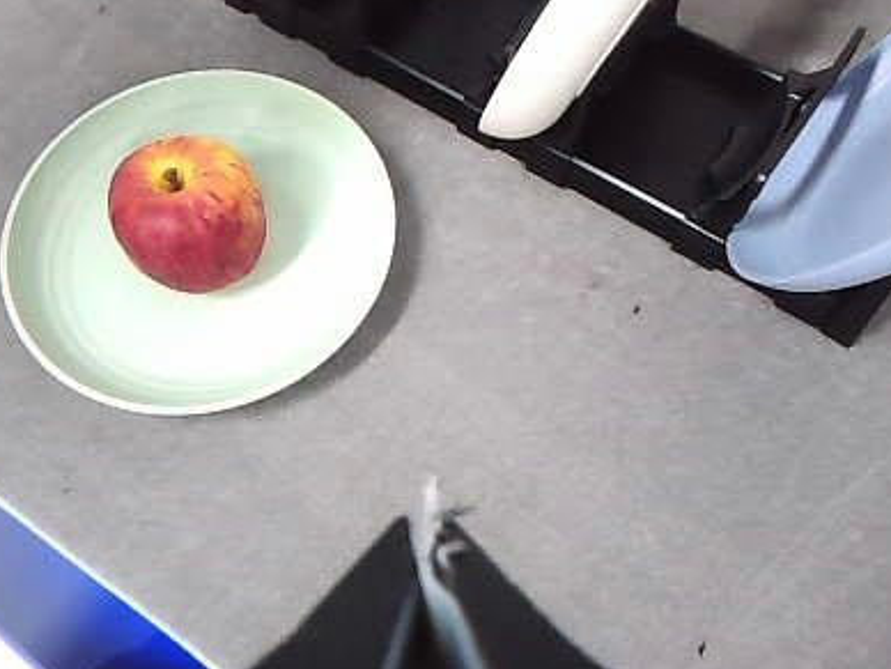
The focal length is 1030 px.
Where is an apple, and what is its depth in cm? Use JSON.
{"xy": [187, 210], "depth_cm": 47.2}
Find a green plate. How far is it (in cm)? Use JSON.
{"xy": [141, 345], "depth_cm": 51.5}
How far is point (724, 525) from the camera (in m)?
0.470
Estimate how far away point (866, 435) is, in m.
0.484
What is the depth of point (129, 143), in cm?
55.6
